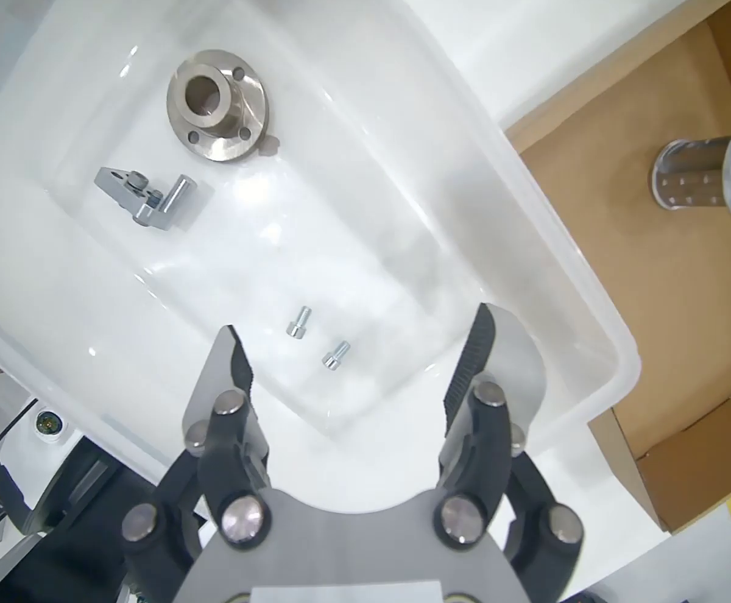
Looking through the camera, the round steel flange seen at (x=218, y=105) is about 15.4 cm away.
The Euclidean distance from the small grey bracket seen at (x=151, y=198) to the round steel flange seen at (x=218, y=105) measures 7.0 cm.
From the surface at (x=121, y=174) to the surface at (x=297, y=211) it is 10.6 cm.
